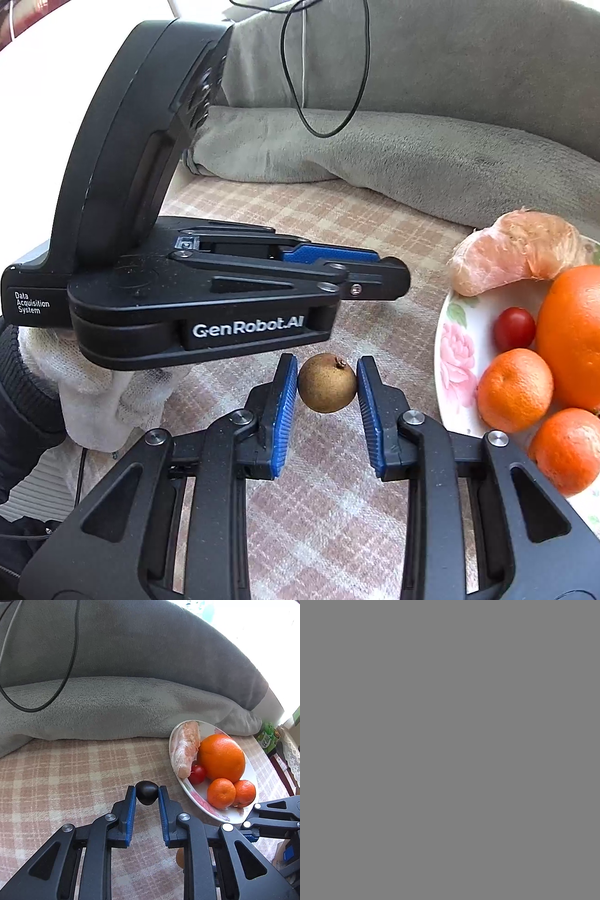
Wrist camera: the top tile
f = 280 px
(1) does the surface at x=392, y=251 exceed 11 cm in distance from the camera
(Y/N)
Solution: Y
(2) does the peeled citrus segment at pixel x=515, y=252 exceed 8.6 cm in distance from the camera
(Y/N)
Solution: Y
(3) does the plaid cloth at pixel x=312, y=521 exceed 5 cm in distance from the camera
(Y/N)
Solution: Y
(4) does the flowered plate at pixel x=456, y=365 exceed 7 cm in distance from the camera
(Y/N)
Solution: Y
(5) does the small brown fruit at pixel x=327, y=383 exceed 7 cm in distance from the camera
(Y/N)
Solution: Y
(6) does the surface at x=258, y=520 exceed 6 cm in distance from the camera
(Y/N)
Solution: Y
